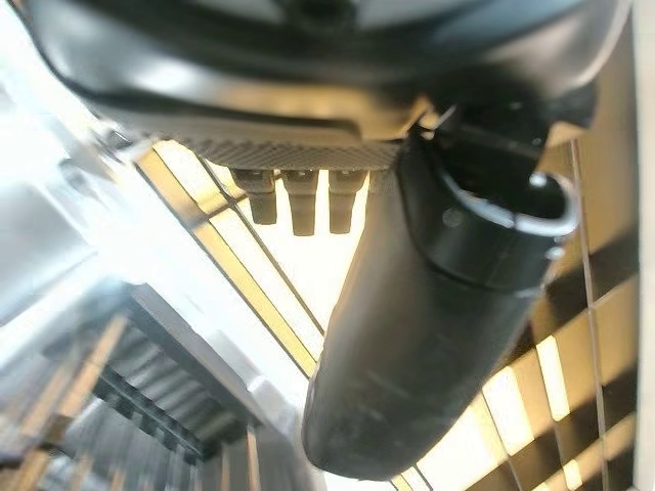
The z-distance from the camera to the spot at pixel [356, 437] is 3.1 in.
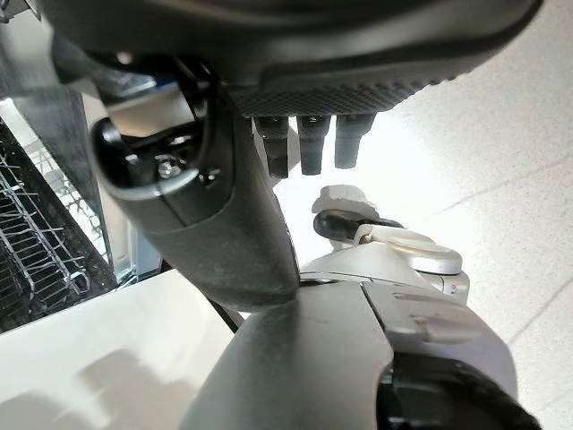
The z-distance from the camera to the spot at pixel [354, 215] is 25.4 in.
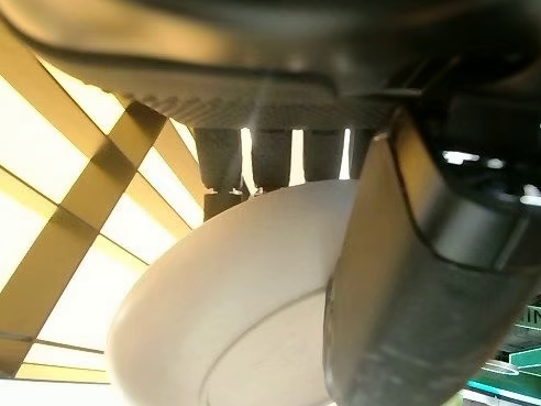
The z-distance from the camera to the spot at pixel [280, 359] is 4.1 in.
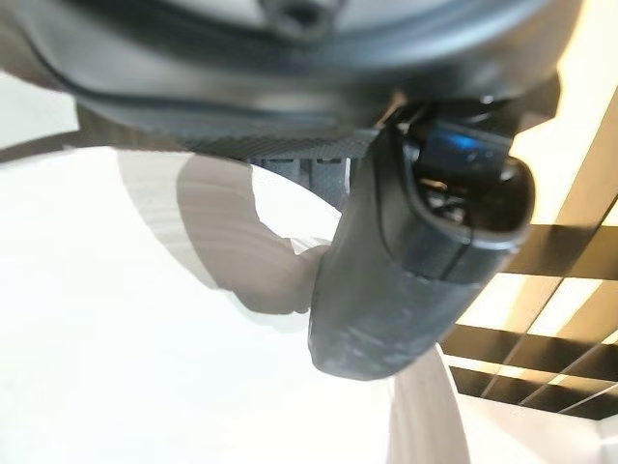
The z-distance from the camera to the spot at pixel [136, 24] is 1.7 in.
